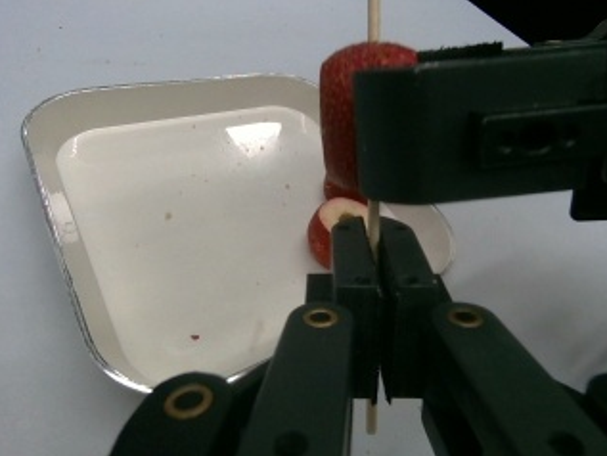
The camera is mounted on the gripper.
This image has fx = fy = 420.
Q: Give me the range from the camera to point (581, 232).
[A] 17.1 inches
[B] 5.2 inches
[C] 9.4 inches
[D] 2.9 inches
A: [C]
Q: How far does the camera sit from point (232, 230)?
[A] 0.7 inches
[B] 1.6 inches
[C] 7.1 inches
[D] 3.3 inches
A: [C]
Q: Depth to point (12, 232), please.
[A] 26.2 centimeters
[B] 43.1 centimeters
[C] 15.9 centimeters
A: [C]
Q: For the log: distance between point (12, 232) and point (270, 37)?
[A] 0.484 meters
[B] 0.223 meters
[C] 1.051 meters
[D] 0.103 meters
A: [B]
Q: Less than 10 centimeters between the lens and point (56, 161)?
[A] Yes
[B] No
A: [B]
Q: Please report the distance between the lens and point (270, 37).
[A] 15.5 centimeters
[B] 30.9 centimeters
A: [B]
